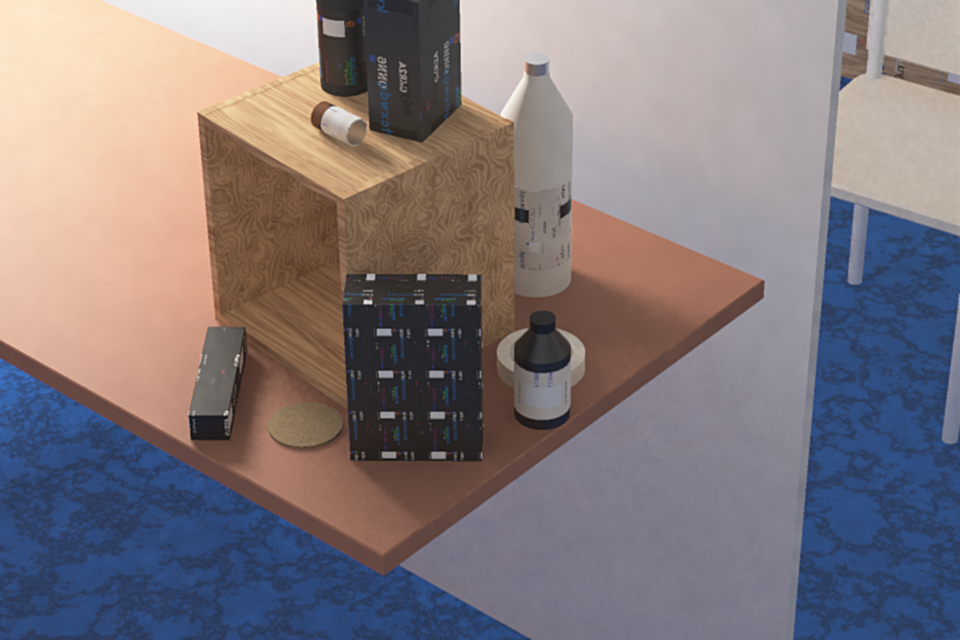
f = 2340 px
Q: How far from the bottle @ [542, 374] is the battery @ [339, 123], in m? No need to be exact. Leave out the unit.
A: 0.4
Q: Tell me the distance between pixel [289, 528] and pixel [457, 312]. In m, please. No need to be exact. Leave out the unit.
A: 1.6
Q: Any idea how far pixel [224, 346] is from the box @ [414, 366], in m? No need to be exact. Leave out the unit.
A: 0.3
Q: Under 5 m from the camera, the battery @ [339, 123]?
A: yes
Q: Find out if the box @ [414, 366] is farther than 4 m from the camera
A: no
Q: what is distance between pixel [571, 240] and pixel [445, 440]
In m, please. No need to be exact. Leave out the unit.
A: 0.4
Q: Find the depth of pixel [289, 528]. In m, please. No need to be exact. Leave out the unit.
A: 4.0
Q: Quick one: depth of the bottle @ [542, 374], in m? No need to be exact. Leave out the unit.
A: 2.7
